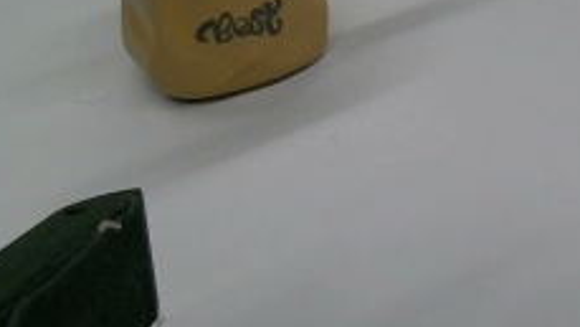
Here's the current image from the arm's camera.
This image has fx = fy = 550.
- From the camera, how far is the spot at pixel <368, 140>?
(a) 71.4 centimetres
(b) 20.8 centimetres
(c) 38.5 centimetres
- b
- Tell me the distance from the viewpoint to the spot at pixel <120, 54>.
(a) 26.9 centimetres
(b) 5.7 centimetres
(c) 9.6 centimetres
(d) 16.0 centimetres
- a
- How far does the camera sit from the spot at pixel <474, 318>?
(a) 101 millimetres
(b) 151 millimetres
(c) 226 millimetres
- b
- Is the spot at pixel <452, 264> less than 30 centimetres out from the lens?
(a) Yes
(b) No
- a
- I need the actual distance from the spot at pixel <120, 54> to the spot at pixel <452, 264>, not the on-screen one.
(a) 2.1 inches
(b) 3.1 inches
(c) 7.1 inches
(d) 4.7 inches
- c
